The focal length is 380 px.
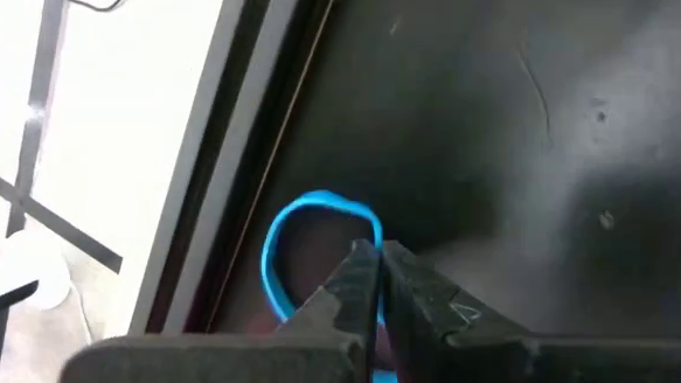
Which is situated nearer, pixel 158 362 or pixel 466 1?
pixel 158 362

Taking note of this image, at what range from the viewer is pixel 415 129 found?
0.10m

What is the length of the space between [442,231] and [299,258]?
45mm

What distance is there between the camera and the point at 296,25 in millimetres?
96

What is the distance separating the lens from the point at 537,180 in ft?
0.33

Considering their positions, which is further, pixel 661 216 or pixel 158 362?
pixel 661 216

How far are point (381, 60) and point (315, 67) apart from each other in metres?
0.02

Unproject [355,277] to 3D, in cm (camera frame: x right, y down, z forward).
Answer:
(0.3, 1.8, 8.0)

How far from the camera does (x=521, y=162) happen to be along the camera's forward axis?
99mm

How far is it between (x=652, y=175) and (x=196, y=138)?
4.63 inches

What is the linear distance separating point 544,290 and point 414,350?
0.06m

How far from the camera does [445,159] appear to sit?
0.10 m

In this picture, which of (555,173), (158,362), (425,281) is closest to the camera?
(158,362)

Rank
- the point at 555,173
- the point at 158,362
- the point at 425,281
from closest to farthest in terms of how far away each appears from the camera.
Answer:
the point at 158,362 < the point at 425,281 < the point at 555,173

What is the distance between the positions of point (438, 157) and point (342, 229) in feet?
0.12

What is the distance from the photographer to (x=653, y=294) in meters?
0.10

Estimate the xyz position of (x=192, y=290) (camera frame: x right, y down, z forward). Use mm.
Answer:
(-46, 31, 118)

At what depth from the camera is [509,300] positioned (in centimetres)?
10.8

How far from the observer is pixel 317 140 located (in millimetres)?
113

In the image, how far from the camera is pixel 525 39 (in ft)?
0.30

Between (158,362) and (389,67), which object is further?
(389,67)

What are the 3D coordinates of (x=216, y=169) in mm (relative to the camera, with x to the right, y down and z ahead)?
(-34, -6, 104)
